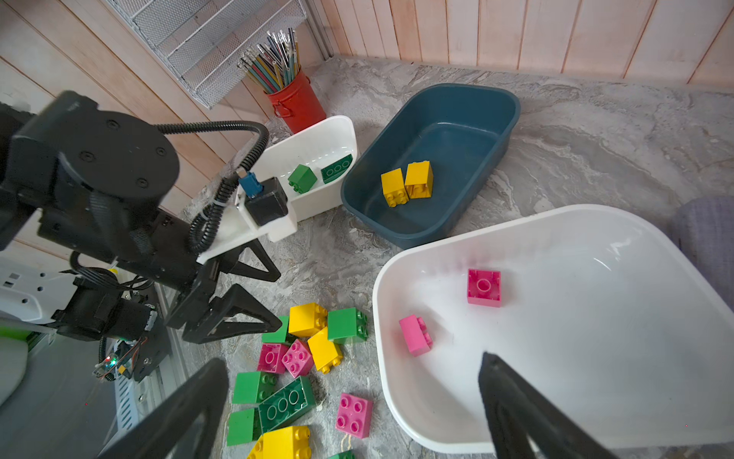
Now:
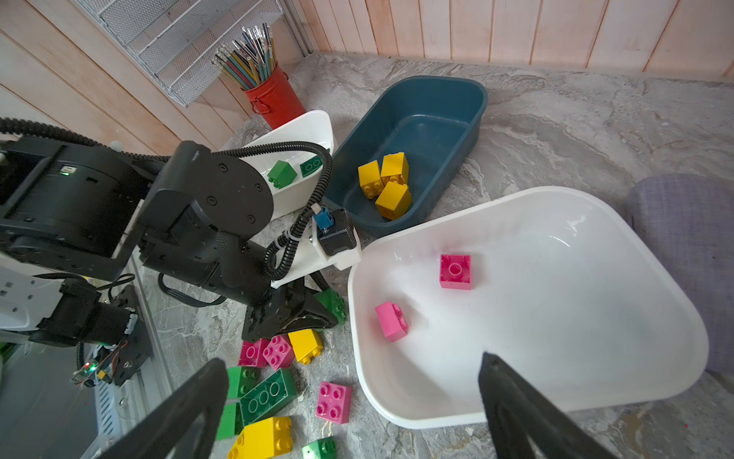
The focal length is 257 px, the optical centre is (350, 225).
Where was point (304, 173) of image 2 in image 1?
[325, 179]
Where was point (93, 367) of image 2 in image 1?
[113, 361]
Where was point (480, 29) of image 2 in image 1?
[509, 36]
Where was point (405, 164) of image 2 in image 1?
[430, 173]
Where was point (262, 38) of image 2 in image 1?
[286, 42]
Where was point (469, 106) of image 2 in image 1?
[500, 116]
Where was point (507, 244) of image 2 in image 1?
[539, 261]
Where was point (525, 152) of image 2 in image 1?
[557, 165]
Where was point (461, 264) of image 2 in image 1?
[490, 280]
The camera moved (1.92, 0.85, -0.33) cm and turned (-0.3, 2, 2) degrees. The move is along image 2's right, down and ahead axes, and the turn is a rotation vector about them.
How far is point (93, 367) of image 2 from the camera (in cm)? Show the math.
Same point in image 1: (113, 361)
Lens distortion: small, but non-square pixels can throw off triangulation
Depth by eye ≈ 46.2 cm
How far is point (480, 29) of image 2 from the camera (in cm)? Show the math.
Same point in image 1: (509, 36)
Lens distortion: small, but non-square pixels can throw off triangulation
Depth by eye ≈ 45.3 cm
